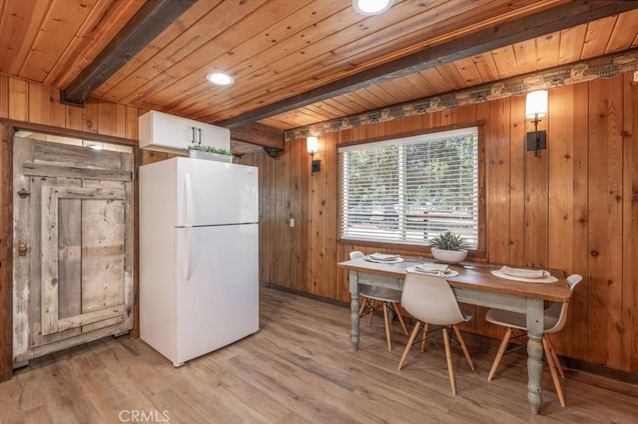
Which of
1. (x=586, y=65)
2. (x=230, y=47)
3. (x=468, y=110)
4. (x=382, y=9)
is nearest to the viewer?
(x=382, y=9)

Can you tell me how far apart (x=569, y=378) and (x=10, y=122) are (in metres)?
4.70

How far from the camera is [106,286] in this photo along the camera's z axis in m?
2.75

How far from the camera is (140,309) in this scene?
288 cm

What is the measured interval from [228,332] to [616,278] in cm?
323

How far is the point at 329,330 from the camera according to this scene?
3094mm

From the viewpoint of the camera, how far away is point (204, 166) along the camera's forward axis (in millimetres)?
2527

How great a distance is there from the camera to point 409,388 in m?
2.10

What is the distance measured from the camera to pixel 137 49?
1.67 metres

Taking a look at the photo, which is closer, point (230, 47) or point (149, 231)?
point (230, 47)

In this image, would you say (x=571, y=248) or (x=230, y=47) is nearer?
(x=230, y=47)

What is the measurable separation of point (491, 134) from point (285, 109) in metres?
1.95

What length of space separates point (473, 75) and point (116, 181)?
11.3 feet

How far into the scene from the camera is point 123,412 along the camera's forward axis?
1860 mm

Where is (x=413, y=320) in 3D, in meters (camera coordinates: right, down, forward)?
(1.05, 1.21, 3.19)

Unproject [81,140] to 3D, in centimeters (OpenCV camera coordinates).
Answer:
(-217, -65, 262)

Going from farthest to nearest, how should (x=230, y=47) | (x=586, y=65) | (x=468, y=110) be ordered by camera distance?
(x=468, y=110), (x=586, y=65), (x=230, y=47)

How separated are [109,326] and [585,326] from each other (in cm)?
417

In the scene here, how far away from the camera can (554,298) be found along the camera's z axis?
5.58 ft

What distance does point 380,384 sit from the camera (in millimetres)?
2154

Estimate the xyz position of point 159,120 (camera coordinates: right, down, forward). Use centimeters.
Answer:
(-152, -88, 274)

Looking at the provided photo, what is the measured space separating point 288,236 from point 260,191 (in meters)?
0.98
